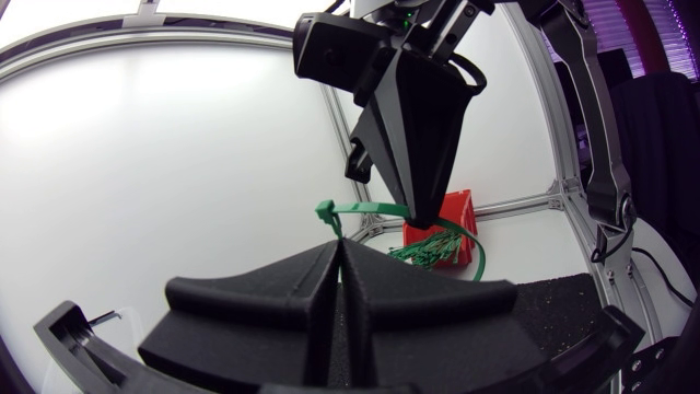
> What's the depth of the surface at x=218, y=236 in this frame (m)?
It's about 0.531 m away.
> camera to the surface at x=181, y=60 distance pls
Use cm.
The surface at x=181, y=60 sits about 50.5 cm away.
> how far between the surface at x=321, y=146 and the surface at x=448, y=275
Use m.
0.591 m
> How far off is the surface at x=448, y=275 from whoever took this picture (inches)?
The surface at x=448, y=275 sits about 18.6 in away.
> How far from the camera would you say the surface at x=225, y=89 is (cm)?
60.9 cm.
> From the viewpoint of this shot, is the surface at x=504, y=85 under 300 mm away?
no
